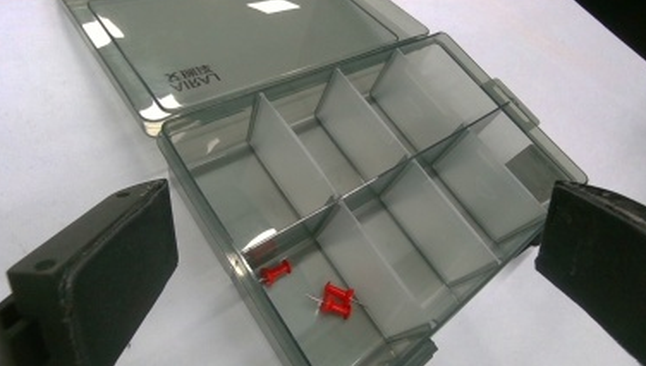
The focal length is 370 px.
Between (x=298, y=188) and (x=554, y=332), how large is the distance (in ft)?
0.544

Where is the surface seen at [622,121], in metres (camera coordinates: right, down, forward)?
(0.275, -0.057, 0.344)

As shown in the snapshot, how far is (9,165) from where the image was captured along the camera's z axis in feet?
0.543

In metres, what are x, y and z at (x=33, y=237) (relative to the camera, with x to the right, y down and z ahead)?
(-0.123, 0.023, 0.155)

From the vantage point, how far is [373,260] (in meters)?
0.157

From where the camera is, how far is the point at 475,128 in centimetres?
22.3

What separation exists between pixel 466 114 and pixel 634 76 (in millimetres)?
272

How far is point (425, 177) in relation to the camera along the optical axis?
0.181m

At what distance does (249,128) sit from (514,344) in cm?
18.1

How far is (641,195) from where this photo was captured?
0.976ft

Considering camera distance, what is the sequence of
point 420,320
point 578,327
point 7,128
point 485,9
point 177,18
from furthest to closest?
point 485,9
point 177,18
point 578,327
point 7,128
point 420,320

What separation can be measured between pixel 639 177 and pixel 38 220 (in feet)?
1.353

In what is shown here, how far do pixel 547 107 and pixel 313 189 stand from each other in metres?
0.252

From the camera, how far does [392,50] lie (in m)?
0.225

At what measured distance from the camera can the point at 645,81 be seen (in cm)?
39.3

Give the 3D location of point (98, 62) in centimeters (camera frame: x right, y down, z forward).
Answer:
(-12.3, -6.6, 20.2)

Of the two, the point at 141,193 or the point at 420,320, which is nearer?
the point at 141,193

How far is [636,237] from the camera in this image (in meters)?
0.065

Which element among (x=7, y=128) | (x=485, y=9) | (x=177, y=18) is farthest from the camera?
(x=485, y=9)

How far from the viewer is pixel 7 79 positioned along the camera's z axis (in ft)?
0.607

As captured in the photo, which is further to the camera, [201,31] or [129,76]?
[201,31]

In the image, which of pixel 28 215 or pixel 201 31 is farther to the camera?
pixel 201 31

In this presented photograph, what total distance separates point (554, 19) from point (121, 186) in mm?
449
